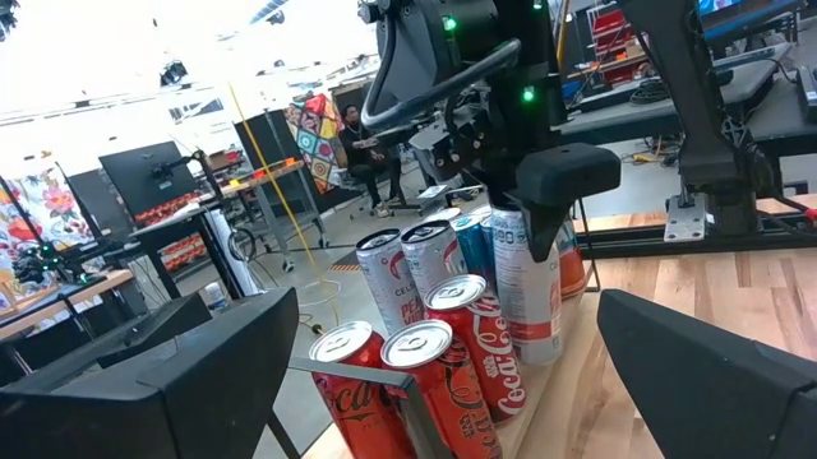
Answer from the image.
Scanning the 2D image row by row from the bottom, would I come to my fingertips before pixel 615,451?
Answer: No.
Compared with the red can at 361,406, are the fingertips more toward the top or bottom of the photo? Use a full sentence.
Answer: The fingertips are closer to the top edge than the red can at 361,406.
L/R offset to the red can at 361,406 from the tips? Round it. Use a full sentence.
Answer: Lining my fingers up with the red can at 361,406 takes a sideways move of 5 cm left.
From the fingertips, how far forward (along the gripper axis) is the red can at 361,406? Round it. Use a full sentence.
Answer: The forward distance from the fingertips along the gripper's pointing direction to the red can at 361,406 is 15 cm.
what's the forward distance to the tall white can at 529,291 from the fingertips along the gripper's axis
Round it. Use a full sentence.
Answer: The forward distance from the fingertips along the gripper's pointing direction to the tall white can at 529,291 is 23 cm.
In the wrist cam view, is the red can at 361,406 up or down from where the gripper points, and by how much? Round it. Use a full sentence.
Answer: In the eye-in-hand camera, the up/down gap between the gripper's aim and the red can at 361,406 is 18 cm down.
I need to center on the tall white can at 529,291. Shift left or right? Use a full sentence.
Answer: To grasp the tall white can at 529,291, the jaws have to slide right.
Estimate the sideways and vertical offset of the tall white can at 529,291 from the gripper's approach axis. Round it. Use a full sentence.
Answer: In the end effector's frame, pointing the fingers straight at the tall white can at 529,291 calls for a shift of 9 cm right and 12 cm down.
